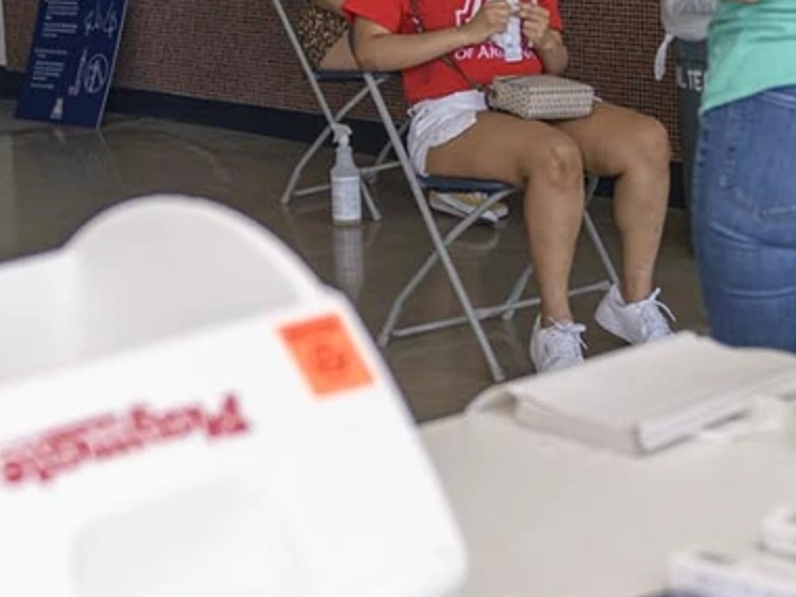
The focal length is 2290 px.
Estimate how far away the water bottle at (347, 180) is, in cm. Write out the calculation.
Opposite edges: (342, 122), (348, 225)
True size ≈ 29.7 cm
Size in the image = √((348 - 342)² + (225 - 122)²) = 103 px
Distance from the camera = focal length · true size / size in the image = 2290 · 29.7 / 103 = 660.3 cm
